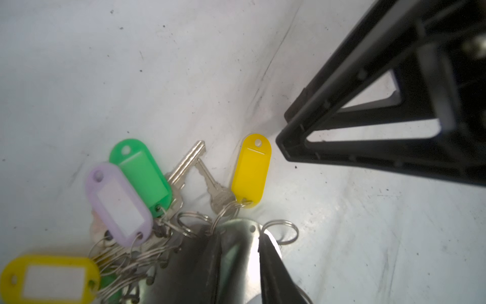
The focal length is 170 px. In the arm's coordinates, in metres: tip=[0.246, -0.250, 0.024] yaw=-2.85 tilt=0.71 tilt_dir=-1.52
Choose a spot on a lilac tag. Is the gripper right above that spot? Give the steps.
Lilac tag: at (119, 206)
Going straight down, the gripper lands at: (234, 239)
Gap right in the picture ≈ -0.066 m
Gap up in the picture ≈ 0.020 m
Picture right, in the arm's axes = (cos(yaw), sin(yaw)) = (cos(-2.85), sin(-2.85)) = (-0.958, -0.287)
Picture up, in the arm's axes = (-sin(yaw), cos(yaw)) = (0.287, -0.958)
Move = gap right × picture right + gap up × picture up = -0.066 × (-0.958, -0.287) + 0.020 × (0.287, -0.958) = (0.069, 0.000) m
Goal = tip + move = (0.246, -0.250) + (0.069, 0.000) = (0.315, -0.250) m
Distance to move = √(0.069² + 0.000²) = 0.069 m
Lined up (within 0.02 m)? 0.069 ≥ 0.02, so no
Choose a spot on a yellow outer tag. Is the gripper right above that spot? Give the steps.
Yellow outer tag: at (255, 154)
Going straight down, the gripper lands at: (234, 239)
Gap right in the picture ≈ 0.014 m
Gap up in the picture ≈ 0.051 m
Picture right, in the arm's axes = (cos(yaw), sin(yaw)) = (cos(-2.85), sin(-2.85)) = (-0.958, -0.287)
Picture up, in the arm's axes = (-sin(yaw), cos(yaw)) = (0.287, -0.958)
Move = gap right × picture right + gap up × picture up = 0.014 × (-0.958, -0.287) + 0.051 × (0.287, -0.958) = (0.001, -0.053) m
Goal = tip + move = (0.246, -0.250) + (0.001, -0.053) = (0.247, -0.303) m
Distance to move = √(0.001² + (-0.053)²) = 0.053 m
Lined up (within 0.02 m)? 0.053 ≥ 0.02, so no
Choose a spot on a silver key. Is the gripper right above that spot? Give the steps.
Silver key: at (221, 194)
Going straight down, the gripper lands at: (234, 239)
Gap right in the picture ≈ -0.008 m
Gap up in the picture ≈ 0.025 m
Picture right, in the arm's axes = (cos(yaw), sin(yaw)) = (cos(-2.85), sin(-2.85)) = (-0.958, -0.287)
Picture up, in the arm's axes = (-sin(yaw), cos(yaw)) = (0.287, -0.958)
Move = gap right × picture right + gap up × picture up = -0.008 × (-0.958, -0.287) + 0.025 × (0.287, -0.958) = (0.015, -0.022) m
Goal = tip + move = (0.246, -0.250) + (0.015, -0.022) = (0.261, -0.272) m
Distance to move = √(0.015² + (-0.022)²) = 0.027 m
Lined up (within 0.02 m)? 0.027 ≥ 0.02, so no
